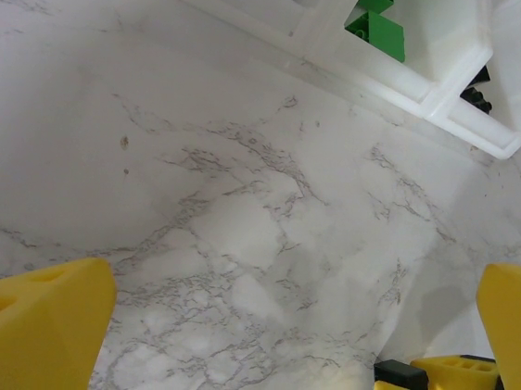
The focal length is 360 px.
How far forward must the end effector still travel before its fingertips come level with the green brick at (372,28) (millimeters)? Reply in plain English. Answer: Depth-wise, along the approach, the green brick at (372,28) lies in front of the fingers by 223 millimeters.
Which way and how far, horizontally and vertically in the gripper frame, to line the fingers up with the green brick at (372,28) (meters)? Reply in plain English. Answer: Aligning the claw with the green brick at (372,28) in the end effector's frame takes 0.056 meters to the right and 0.029 meters up.
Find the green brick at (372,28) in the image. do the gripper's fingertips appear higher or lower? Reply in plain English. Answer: The gripper's fingertips are lower in the image.
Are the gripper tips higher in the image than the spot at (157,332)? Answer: Yes.
